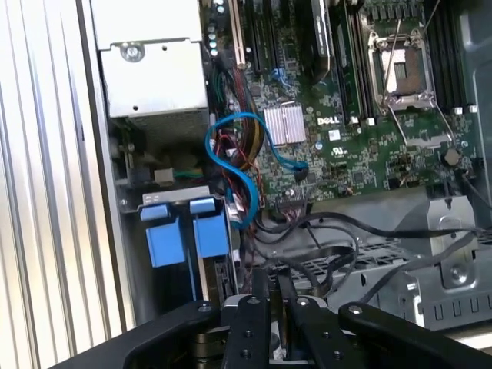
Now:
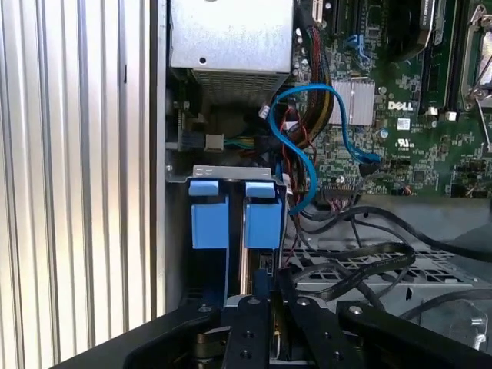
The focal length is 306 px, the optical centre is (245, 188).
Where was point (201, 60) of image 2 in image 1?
[134, 108]
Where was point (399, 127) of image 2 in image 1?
[331, 138]
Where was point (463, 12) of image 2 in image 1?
[360, 39]
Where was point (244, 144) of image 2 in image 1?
[193, 173]
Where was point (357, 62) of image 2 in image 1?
[283, 91]
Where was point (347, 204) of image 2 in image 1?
[300, 212]
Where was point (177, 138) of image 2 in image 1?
[126, 176]
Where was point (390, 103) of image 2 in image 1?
[319, 119]
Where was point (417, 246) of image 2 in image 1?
[373, 240]
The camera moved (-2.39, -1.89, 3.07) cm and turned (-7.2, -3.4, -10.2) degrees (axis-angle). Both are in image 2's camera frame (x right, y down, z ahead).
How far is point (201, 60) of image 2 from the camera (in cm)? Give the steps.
Same point in image 1: (134, 108)
Lens distortion: small
Without the rotation = (134, 108) rotated by (7.2, 3.4, 10.2) degrees = (169, 50)
Parallax in x = 169 - 201 = -32 px
Pixels from centre = 169 - 245 = -76 px
Depth = (focal length * move right - pixels from centre * move ahead) / parallax = (306 * (-2.39) - (-76) * 3.07) / (-32) = (-731.34 - (-233.32)) / (-32) = -498.02 / (-32) = 15.6 cm
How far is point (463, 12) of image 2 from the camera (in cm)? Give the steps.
Same point in image 1: (360, 39)
Lens distortion: small
Without the rotation = (360, 39) rotated by (7.2, 3.4, 10.2) degrees = (421, 11)
Parallax in x = 421 - 463 = -42 px
Pixels from centre = 421 - 245 = 176 px
Depth = (focal length * move right - pixels from centre * move ahead) / parallax = (306 * (-2.39) - 176 * 3.07) / (-42) = (-731.34 - 540.32) / (-42) = -1271.66 / (-42) = 30.3 cm
